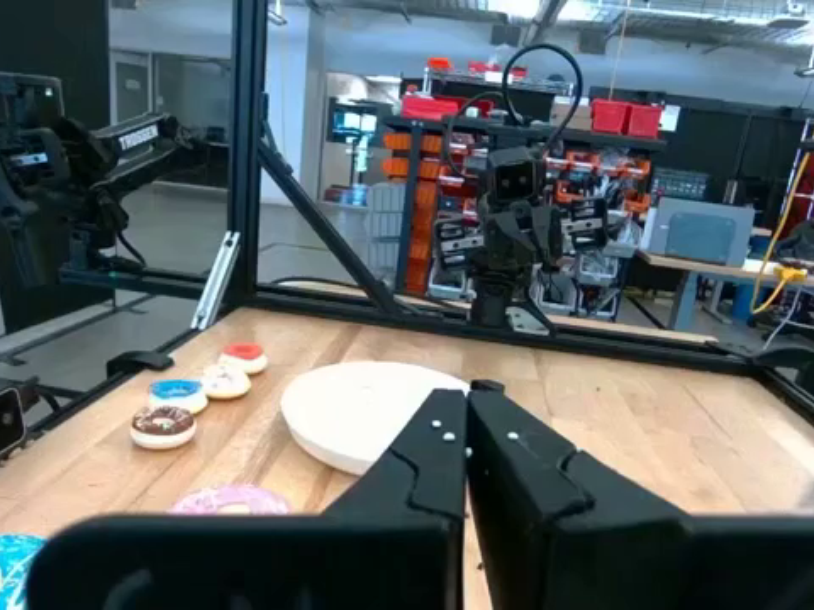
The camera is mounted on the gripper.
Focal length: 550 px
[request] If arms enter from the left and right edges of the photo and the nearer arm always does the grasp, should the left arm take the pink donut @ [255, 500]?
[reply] yes
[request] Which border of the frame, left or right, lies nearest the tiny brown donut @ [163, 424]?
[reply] left
